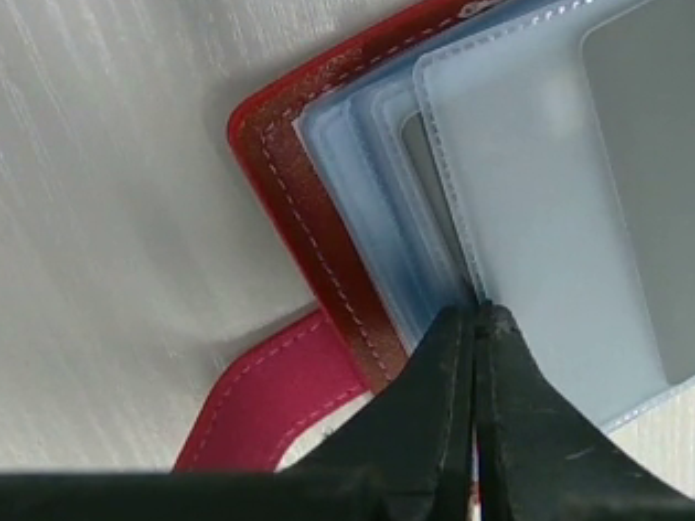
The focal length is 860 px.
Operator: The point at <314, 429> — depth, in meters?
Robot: 0.159 meters
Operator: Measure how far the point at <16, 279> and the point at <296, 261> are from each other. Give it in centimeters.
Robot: 4.0 centimeters
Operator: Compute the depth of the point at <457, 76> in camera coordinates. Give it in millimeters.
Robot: 120 millimeters
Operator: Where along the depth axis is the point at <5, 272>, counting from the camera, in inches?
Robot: 5.1 inches
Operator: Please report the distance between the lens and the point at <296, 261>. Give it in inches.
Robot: 5.5 inches
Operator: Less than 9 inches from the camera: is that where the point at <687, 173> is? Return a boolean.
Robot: True
